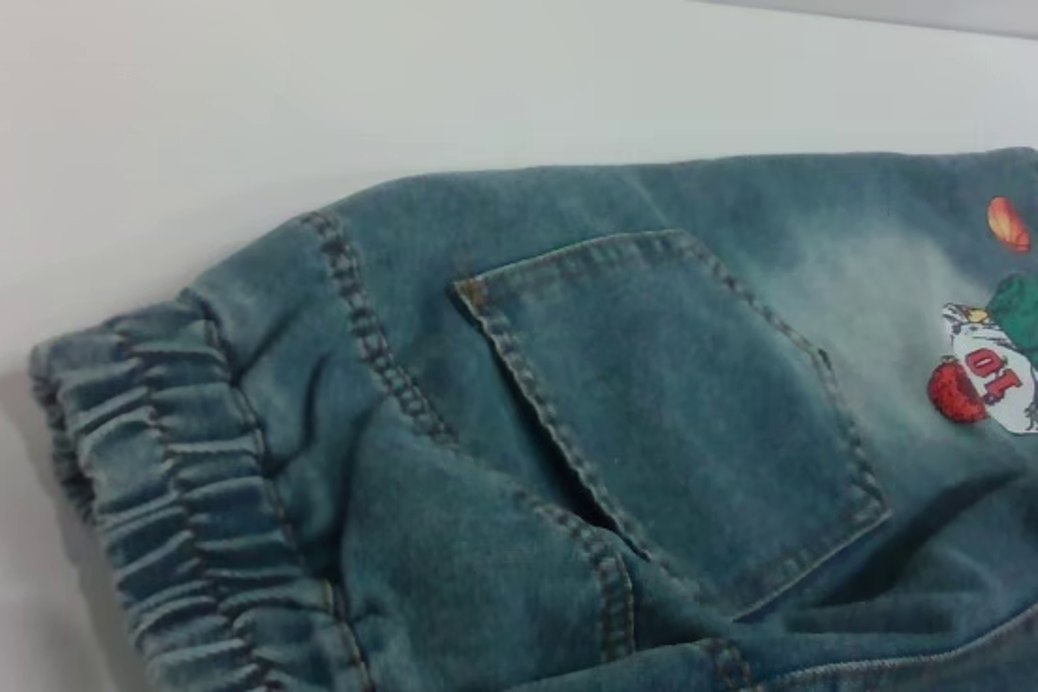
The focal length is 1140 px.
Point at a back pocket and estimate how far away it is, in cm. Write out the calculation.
Position in the image: (692, 412)
Edges: (584, 243), (806, 572)
Apparent span = √((806 − 584)² + (572 − 243)²) = 397 px
Actual span ≈ 12.5 cm
Distance = focal length × actual span / apparent span = 1140 × 12.5 / 397 = 35.9 cm
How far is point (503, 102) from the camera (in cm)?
40.1
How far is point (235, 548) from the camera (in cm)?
25.9
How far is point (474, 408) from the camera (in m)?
0.316
